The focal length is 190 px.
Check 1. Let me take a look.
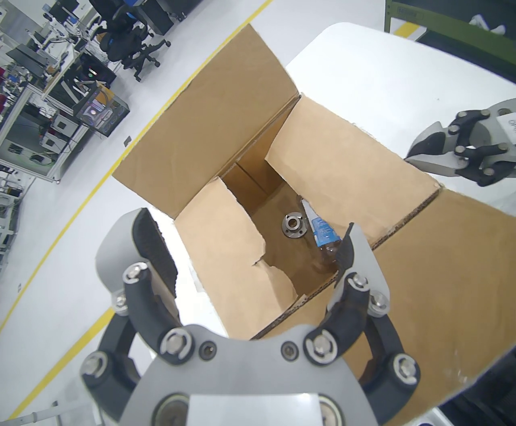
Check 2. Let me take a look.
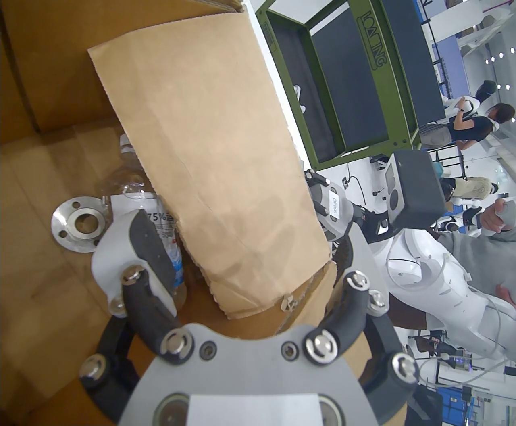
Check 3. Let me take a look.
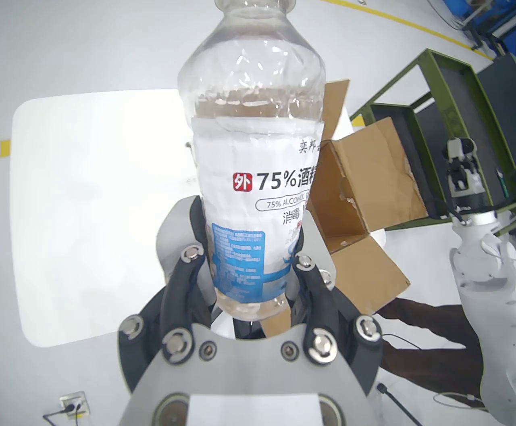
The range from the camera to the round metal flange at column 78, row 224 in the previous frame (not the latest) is 0.19 m.
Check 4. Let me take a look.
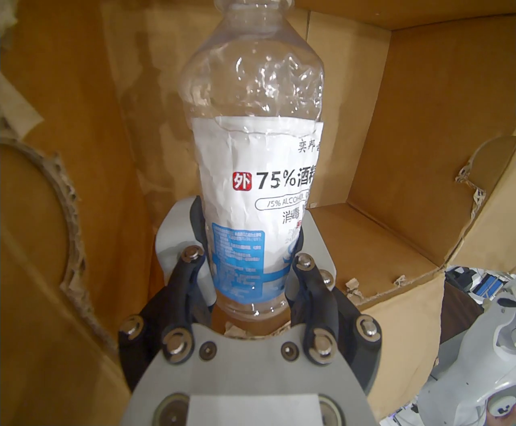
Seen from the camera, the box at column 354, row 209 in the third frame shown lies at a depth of 0.41 m.
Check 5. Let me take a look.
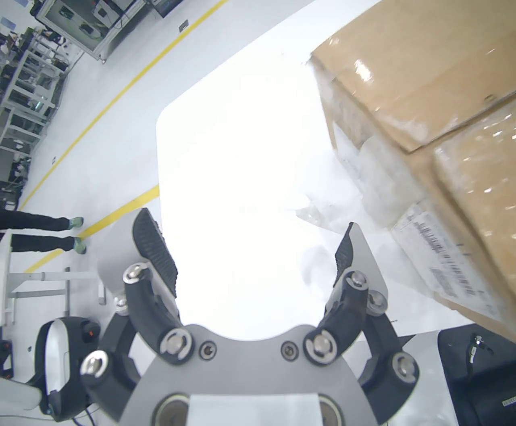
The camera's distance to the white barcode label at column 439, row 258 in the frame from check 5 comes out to 0.14 m.
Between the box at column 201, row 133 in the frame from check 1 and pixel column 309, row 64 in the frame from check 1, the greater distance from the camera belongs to pixel column 309, row 64 in the frame from check 1.
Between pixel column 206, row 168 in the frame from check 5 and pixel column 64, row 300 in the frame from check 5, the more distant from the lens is pixel column 64, row 300 in the frame from check 5.
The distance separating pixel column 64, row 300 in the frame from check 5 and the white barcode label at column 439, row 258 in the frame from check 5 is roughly 2.53 m.
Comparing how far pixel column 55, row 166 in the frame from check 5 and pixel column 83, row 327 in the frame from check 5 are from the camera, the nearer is pixel column 83, row 327 in the frame from check 5.
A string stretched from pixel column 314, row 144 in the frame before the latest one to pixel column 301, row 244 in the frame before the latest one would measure 0.05 m.
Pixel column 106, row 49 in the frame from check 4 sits 0.14 m from the camera.
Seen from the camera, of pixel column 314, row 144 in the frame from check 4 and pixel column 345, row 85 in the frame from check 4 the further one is pixel column 345, row 85 in the frame from check 4.
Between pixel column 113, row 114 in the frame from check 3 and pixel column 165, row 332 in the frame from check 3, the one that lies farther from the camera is pixel column 113, row 114 in the frame from check 3.
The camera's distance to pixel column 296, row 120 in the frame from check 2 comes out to 0.78 m.
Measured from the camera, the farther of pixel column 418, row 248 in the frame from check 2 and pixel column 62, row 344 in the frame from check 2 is pixel column 418, row 248 in the frame from check 2.
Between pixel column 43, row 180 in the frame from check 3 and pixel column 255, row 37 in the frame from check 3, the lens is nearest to pixel column 255, row 37 in the frame from check 3.
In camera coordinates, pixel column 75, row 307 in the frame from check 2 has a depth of 0.18 m.
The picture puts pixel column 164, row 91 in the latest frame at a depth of 1.60 m.
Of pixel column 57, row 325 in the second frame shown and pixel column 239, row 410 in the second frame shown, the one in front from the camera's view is pixel column 239, row 410 in the second frame shown.
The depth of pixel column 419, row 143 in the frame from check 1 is 0.21 m.
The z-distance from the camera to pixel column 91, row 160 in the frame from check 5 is 1.98 m.
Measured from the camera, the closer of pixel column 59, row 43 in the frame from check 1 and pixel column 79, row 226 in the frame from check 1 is pixel column 79, row 226 in the frame from check 1.
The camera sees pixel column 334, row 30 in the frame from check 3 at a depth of 1.70 m.
